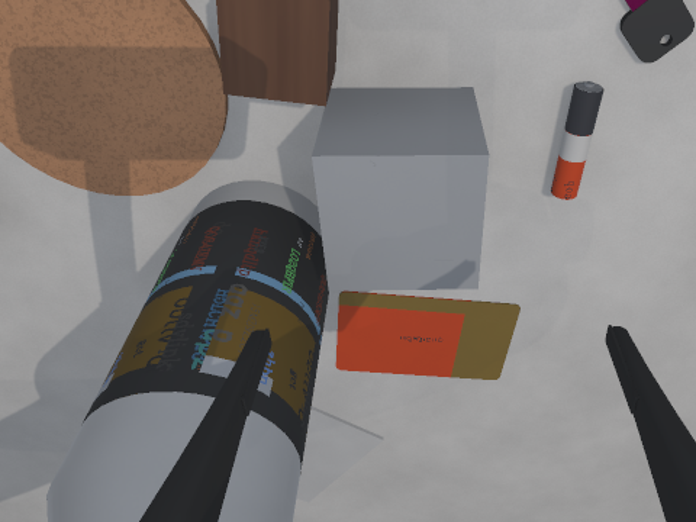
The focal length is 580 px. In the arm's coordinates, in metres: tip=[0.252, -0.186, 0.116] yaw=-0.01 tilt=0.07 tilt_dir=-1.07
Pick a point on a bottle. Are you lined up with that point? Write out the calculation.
Bottle: at (190, 353)
Where the gripper would land: (429, 193)
Offset right in the image ≈ -0.067 m
Offset up in the image ≈ -0.023 m
Image right, in the arm's axes = (cos(yaw), sin(yaw)) = (cos(-0.01), sin(-0.01)) = (1.000, -0.010)
Image up, in the arm's axes = (-sin(yaw), cos(yaw)) = (0.010, 1.000)
Move = offset right × image right + offset up × image up = -0.067 × (1.000, -0.010) + (-0.023) × (0.010, 1.000) = (-0.067, -0.022) m
Target = tip + move = (0.252, -0.186) + (-0.067, -0.022) = (0.185, -0.208) m
Distance to move = √((-0.067)² + (-0.022)²) = 0.071 m
Lined up (within 0.02 m)? 0.071 ≥ 0.02, so no
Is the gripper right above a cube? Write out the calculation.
Cube: at (402, 187)
Where the gripper would land: (429, 193)
Offset right in the image ≈ -0.008 m
Offset up in the image ≈ 0.003 m
Image right, in the arm's axes = (cos(yaw), sin(yaw)) = (cos(-0.01), sin(-0.01)) = (1.000, -0.010)
Image up, in the arm's axes = (-sin(yaw), cos(yaw)) = (0.010, 1.000)
Move = offset right × image right + offset up × image up = -0.008 × (1.000, -0.010) + 0.003 × (0.010, 1.000) = (-0.008, 0.003) m
Target = tip + move = (0.252, -0.186) + (-0.008, 0.003) = (0.244, -0.183) m
Distance to move = √((-0.008)² + 0.003²) = 0.009 m
Lined up (within 0.02 m)? 0.009 < 0.02, so yes
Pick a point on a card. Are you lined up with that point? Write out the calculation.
Card: at (424, 335)
Where the gripper would land: (429, 193)
Offset right in the image ≈ -0.003 m
Offset up in the image ≈ -0.112 m
Image right, in the arm's axes = (cos(yaw), sin(yaw)) = (cos(-0.01), sin(-0.01)) = (1.000, -0.010)
Image up, in the arm's axes = (-sin(yaw), cos(yaw)) = (0.010, 1.000)
Move = offset right × image right + offset up × image up = -0.003 × (1.000, -0.010) + (-0.112) × (0.010, 1.000) = (-0.004, -0.112) m
Target = tip + move = (0.252, -0.186) + (-0.004, -0.112) = (0.248, -0.298) m
Distance to move = √((-0.004)² + (-0.112)²) = 0.112 m
Lined up (within 0.02 m)? 0.112 ≥ 0.02, so no
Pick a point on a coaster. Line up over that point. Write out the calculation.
Coaster: at (94, 89)
Where the gripper would land: (429, 193)
Offset right in the image ≈ -0.115 m
Offset up in the image ≈ 0.019 m
Image right, in the arm's axes = (cos(yaw), sin(yaw)) = (cos(-0.01), sin(-0.01)) = (1.000, -0.010)
Image up, in the arm's axes = (-sin(yaw), cos(yaw)) = (0.010, 1.000)
Move = offset right × image right + offset up × image up = -0.115 × (1.000, -0.010) + 0.019 × (0.010, 1.000) = (-0.115, 0.020) m
Target = tip + move = (0.252, -0.186) + (-0.115, 0.020) = (0.137, -0.166) m
Distance to move = √((-0.115)² + 0.020²) = 0.117 m
Lined up to begin with (within 0.02 m)? 0.117 ≥ 0.02, so no
